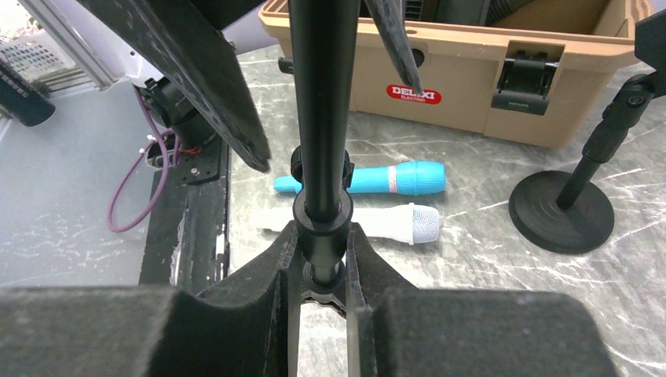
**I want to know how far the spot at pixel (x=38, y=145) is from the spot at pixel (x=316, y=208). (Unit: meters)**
Approximately 0.829 metres

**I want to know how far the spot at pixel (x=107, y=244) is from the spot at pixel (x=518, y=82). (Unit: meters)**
Approximately 0.586 metres

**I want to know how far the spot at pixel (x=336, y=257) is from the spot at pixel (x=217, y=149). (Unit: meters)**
Approximately 0.491 metres

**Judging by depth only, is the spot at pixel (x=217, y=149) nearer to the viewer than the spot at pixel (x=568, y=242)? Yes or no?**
No

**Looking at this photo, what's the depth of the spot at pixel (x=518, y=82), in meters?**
Approximately 0.363 metres

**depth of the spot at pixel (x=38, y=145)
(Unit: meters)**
Approximately 0.675 metres

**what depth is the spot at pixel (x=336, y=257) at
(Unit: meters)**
Approximately 0.127 metres

